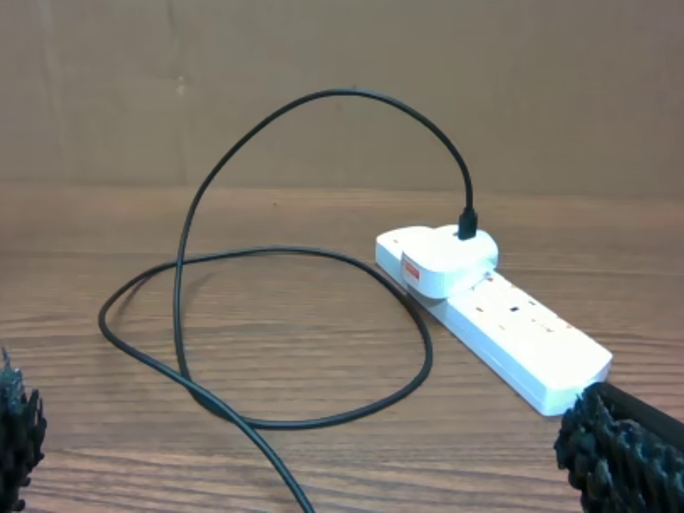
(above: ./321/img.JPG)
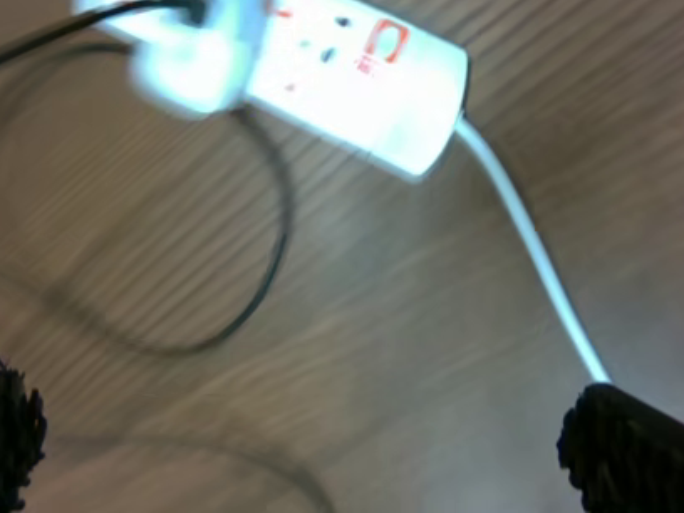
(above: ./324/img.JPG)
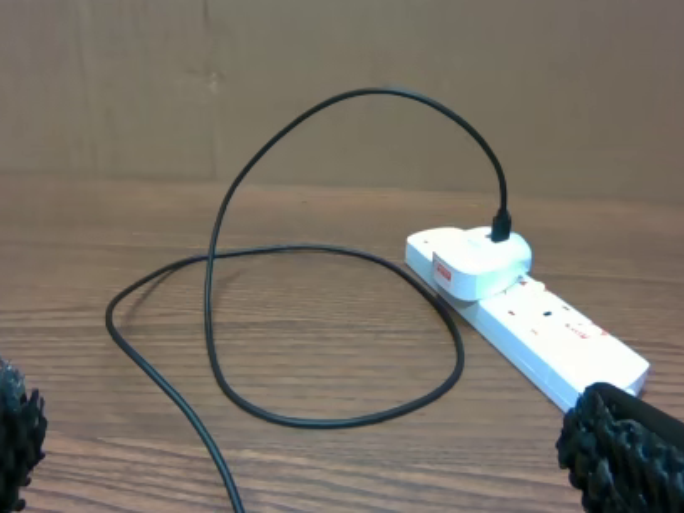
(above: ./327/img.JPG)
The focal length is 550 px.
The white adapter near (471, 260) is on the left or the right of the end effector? right
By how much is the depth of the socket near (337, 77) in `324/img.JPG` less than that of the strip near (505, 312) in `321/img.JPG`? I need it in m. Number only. 0.103
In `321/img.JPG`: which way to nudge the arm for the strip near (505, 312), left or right right
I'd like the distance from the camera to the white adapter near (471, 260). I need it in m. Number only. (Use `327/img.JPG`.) 0.386
